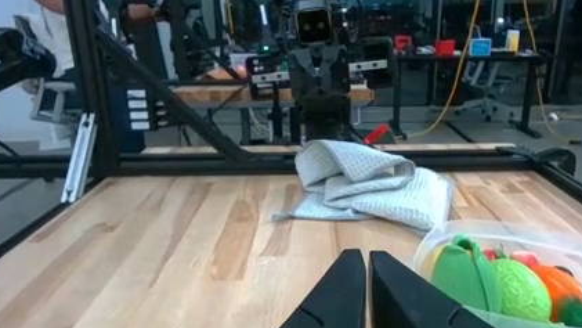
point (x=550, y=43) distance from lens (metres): 4.06
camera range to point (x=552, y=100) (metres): 4.24
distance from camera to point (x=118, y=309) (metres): 0.41
